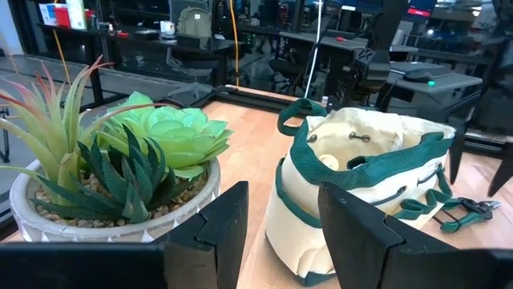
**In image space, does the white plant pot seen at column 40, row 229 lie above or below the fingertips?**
below

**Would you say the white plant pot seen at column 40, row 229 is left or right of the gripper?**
left

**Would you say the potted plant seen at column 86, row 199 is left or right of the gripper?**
left

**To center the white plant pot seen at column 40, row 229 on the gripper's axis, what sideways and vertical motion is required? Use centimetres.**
left: 12.5 cm; down: 3.2 cm

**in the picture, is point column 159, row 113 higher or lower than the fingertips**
higher

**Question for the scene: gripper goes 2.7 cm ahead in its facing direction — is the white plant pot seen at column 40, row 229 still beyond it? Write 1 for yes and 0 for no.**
0

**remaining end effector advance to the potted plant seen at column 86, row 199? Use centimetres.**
2.8 cm

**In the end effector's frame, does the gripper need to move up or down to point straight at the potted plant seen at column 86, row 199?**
down

